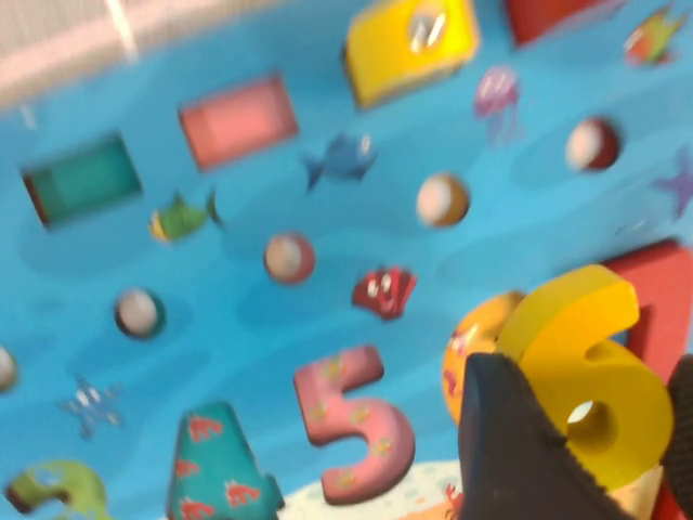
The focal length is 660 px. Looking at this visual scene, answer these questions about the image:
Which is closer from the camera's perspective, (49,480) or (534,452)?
(534,452)

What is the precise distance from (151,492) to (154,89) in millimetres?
101

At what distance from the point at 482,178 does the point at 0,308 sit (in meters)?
0.121

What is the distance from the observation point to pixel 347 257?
15.9 cm

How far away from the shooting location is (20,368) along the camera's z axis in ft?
0.541

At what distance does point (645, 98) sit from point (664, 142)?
0.037 feet

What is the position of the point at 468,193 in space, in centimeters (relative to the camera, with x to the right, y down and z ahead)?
(2.8, -1.7, 15.7)

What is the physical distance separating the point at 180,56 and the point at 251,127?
0.89 inches

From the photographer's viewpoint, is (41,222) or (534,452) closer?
(534,452)

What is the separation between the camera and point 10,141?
0.508ft

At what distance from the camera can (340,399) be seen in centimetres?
16.7

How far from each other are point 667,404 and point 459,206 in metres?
0.065

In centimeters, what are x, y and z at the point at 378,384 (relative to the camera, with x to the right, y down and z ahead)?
(0.7, 3.0, 16.5)

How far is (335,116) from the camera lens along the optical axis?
0.153 m

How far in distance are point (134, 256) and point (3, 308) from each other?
36 millimetres

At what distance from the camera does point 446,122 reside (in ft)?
0.504

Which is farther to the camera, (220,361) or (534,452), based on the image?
(220,361)

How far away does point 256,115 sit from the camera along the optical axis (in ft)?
0.503

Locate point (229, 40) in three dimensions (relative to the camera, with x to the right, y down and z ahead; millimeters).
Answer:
(-27, -52, 152)

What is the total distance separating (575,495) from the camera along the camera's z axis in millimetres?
67

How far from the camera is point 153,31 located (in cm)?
15.7
